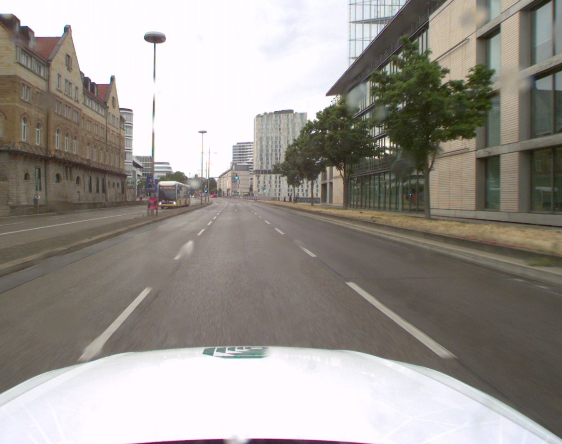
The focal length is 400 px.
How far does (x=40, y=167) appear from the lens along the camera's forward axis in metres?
39.7

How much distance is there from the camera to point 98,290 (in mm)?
6442

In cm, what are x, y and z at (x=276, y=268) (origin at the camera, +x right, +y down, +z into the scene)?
(-17, 96, 870)

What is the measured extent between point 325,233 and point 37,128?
123 feet

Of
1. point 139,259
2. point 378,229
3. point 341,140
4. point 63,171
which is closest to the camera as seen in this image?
point 139,259

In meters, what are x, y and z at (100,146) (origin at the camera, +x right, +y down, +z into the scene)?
(-27.99, -11.32, 58.26)

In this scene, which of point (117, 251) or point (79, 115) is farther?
point (79, 115)

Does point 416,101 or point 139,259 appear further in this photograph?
point 416,101

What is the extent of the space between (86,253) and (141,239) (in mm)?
3849

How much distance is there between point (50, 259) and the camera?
31.1 feet

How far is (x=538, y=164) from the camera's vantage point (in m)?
23.8

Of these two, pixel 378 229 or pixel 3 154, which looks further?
pixel 3 154

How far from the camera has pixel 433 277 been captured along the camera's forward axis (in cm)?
789

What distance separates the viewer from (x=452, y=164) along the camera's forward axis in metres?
29.1

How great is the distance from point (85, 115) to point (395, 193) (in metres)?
41.2

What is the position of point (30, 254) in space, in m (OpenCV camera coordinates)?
(-6.27, 0.82, 9.41)

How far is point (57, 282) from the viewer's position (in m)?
7.05

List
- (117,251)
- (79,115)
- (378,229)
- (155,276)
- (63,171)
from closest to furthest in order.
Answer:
(155,276)
(117,251)
(378,229)
(63,171)
(79,115)

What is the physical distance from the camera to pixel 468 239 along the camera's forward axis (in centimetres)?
1076

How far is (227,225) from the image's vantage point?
21.9m

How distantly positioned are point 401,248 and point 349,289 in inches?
226

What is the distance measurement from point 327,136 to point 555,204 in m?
16.4

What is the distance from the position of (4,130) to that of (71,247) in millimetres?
32382
